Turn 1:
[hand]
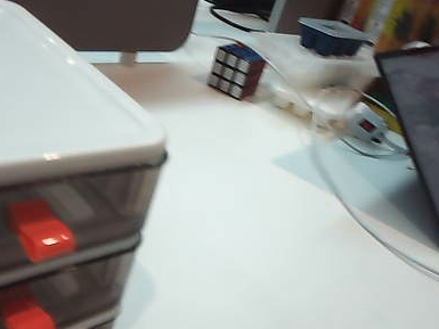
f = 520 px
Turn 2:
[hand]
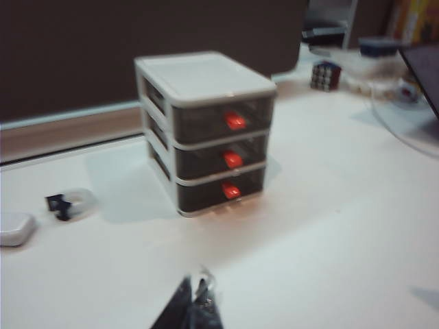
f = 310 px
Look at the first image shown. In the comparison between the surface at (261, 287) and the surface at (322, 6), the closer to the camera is the surface at (261, 287).
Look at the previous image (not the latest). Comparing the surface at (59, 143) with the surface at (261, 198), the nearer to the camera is the surface at (59, 143).
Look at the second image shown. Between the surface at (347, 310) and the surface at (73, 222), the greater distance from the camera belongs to the surface at (73, 222).
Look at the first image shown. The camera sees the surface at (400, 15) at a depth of 87 centimetres.
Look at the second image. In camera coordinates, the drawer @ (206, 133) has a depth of 36 centimetres.
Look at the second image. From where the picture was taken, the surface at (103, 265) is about 33 centimetres away.
